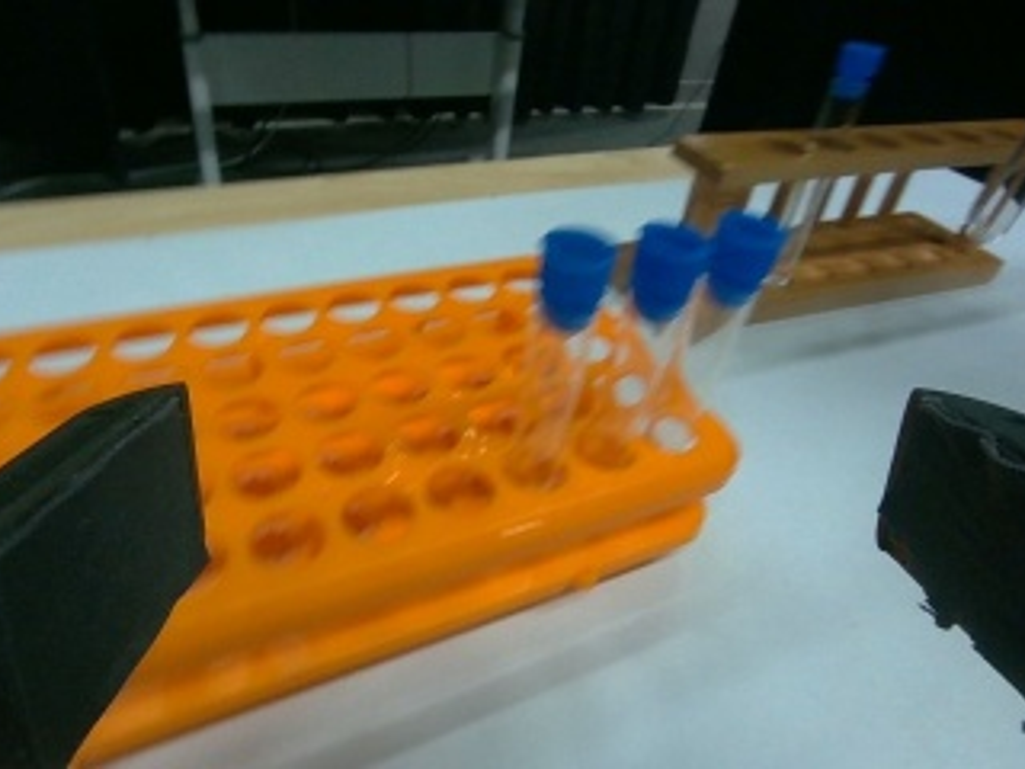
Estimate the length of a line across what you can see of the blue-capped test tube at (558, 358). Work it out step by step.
Physical size ≈ 1.4 cm
Edges: (526, 352), (586, 363)
Apparent size = sqrt((586 - 526)^2 + (363 - 352)^2) = 61 px
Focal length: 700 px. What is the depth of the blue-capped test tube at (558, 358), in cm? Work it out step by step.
Depth = focal length * physical size / apparent size = 700 * 1.4 / 61 = 16.1 cm
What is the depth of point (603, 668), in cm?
19.9
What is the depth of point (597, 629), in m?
0.208
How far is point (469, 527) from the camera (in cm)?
17.2
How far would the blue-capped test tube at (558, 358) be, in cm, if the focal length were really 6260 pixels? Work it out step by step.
Depth = focal length * physical size / apparent size = 6260 * 1.4 / 61 = 143.7 cm
